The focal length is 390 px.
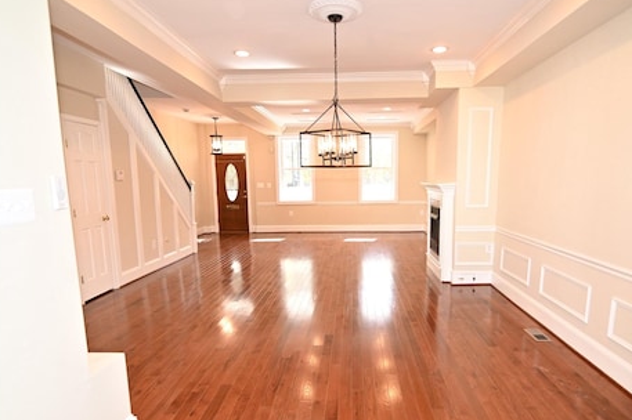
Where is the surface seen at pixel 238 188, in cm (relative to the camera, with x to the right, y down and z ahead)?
(-198, -52, 1049)

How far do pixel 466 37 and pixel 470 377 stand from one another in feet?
10.7

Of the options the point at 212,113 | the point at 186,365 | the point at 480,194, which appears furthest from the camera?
the point at 212,113

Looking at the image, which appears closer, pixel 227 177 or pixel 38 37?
pixel 38 37

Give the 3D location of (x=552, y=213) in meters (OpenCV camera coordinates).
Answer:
(2.17, 0.04, 3.45)

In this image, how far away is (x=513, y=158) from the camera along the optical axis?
14.4 feet

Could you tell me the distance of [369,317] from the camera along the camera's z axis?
394 centimetres

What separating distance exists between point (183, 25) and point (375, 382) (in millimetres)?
3504

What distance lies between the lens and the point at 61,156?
174 cm

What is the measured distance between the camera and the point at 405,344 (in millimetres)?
3241

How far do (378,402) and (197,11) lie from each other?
11.1ft

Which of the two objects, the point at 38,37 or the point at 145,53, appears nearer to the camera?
the point at 38,37

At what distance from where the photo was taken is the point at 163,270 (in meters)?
6.35

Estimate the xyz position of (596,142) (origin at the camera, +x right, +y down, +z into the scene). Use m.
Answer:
(2.09, -0.49, 2.82)

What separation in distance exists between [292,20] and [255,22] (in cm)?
35

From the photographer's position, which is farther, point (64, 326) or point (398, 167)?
point (398, 167)

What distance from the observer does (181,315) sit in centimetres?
420

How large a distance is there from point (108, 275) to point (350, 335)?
3.40 metres

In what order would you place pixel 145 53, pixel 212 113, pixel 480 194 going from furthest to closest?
pixel 212 113, pixel 480 194, pixel 145 53

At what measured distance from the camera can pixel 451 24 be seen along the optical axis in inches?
144

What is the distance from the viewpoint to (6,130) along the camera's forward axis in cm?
147

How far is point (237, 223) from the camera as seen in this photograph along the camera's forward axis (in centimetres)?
1056

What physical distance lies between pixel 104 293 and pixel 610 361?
17.5 feet
